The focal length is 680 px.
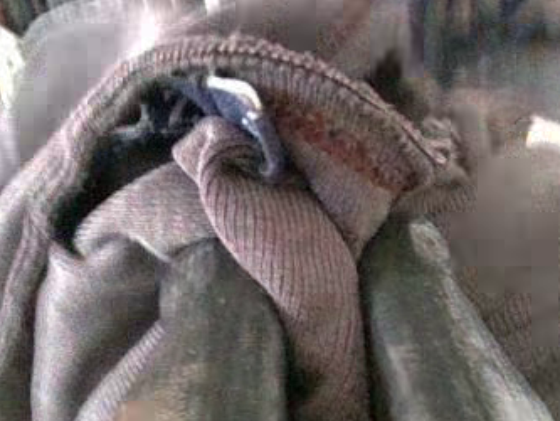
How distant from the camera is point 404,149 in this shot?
0.275 feet

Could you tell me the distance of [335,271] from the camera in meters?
0.072

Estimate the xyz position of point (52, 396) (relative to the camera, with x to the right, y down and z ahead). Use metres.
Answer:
(-0.033, 0.027, 0.099)

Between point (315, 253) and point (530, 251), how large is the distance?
0.046m

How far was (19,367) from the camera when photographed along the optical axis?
0.362ft

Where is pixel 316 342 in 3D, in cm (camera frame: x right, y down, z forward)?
(0.4, 1.3, 6.8)

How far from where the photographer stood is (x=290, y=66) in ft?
0.254

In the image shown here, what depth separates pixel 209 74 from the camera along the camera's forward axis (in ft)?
0.265

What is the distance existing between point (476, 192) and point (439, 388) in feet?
0.155

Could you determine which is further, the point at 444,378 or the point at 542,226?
the point at 542,226

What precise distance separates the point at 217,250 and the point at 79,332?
0.030 m

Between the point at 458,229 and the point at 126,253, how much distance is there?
0.151 feet

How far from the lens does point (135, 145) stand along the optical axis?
0.095 meters

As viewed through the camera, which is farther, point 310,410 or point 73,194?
point 73,194

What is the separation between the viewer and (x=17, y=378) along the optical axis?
0.111 metres

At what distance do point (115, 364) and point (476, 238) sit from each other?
54mm

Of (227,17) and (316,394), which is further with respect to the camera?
(227,17)

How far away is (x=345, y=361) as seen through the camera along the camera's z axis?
0.225 ft

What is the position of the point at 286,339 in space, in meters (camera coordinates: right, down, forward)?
(0.001, 0.013, 0.069)

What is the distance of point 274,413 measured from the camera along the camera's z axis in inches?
2.37
